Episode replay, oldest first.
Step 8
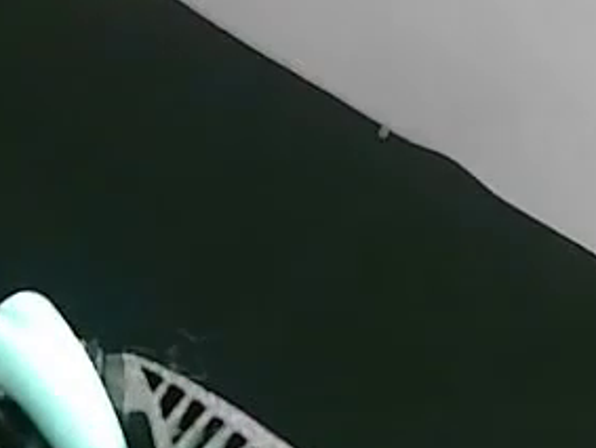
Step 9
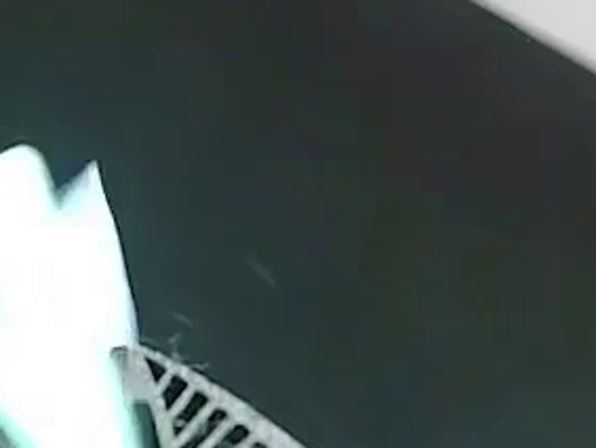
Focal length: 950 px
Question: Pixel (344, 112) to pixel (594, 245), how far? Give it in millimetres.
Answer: 139 mm

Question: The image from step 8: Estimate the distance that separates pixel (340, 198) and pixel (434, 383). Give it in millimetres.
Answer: 136 mm

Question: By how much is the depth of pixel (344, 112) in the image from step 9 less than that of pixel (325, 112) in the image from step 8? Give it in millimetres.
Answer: 131 mm

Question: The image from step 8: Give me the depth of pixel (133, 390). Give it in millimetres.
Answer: 124 mm

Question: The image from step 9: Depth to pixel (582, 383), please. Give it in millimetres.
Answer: 434 mm

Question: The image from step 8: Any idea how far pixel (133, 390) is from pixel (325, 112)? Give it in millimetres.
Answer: 527 mm

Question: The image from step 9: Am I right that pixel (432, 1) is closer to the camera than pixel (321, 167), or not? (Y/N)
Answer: N

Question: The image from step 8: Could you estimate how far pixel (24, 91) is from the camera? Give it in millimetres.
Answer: 625 mm

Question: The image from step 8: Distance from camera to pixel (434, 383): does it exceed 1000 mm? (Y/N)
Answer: N

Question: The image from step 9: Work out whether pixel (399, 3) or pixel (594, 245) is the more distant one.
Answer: pixel (399, 3)

